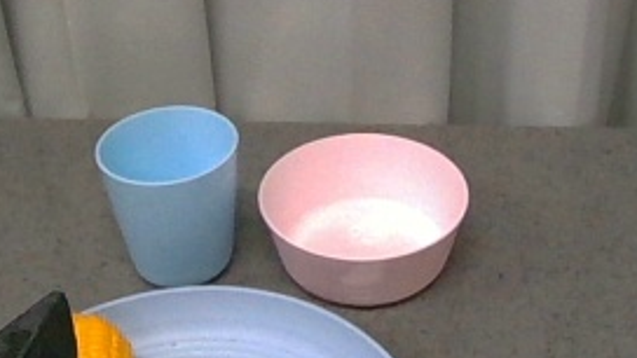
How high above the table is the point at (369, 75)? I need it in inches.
It's 1.6 inches up.
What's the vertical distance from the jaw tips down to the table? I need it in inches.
The drop is 11.5 inches.
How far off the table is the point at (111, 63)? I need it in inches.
It's 2.0 inches up.
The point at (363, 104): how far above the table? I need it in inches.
Its height is 0.6 inches.
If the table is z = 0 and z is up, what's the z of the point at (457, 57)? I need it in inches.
Its height is 1.5 inches.
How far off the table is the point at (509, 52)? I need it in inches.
Its height is 2.0 inches.
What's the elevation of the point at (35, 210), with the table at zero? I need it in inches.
Its height is 0.0 inches.
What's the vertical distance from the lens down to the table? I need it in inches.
It's 14.2 inches up.
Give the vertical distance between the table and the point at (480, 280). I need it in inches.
Its height is 0.0 inches.
